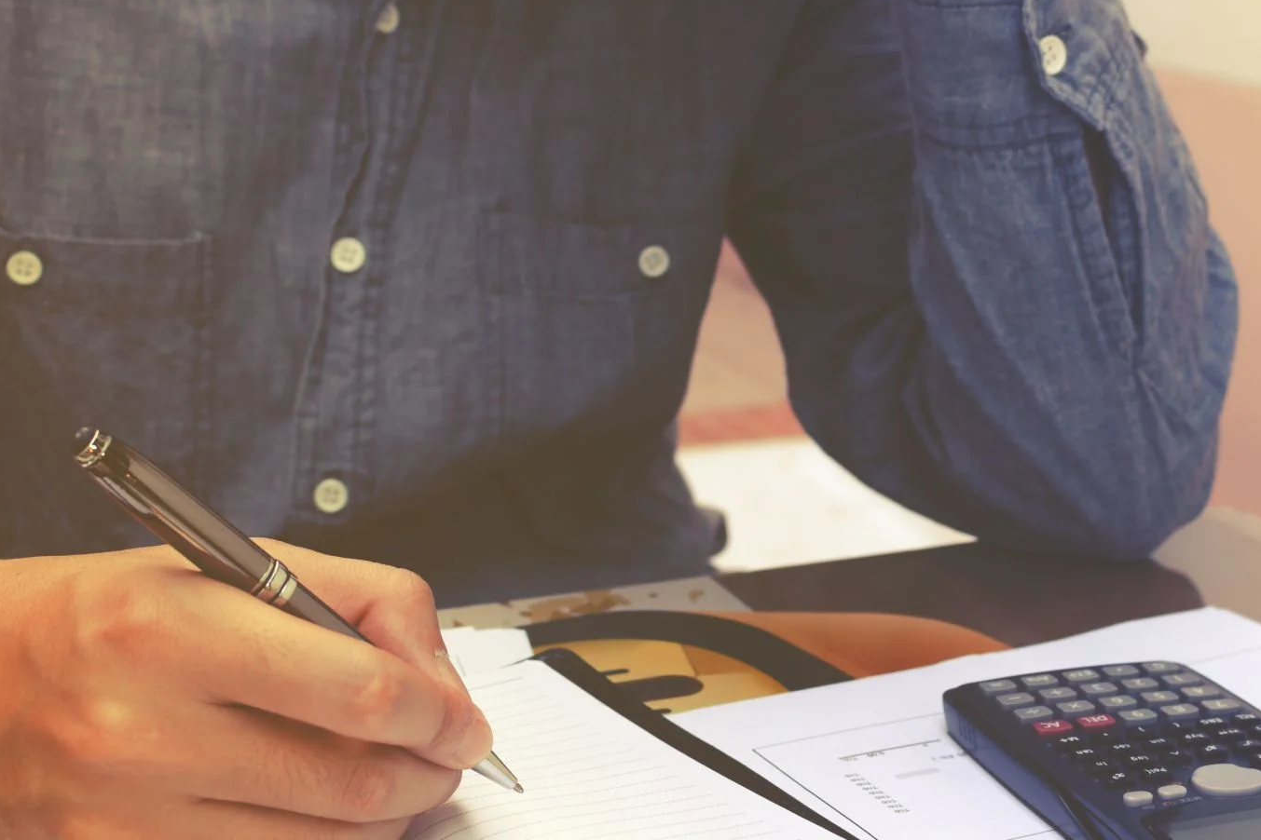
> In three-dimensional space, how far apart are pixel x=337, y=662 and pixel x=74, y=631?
approx 3 inches
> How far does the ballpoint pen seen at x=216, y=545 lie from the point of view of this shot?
21 inches.
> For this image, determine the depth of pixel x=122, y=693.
21 inches or so.
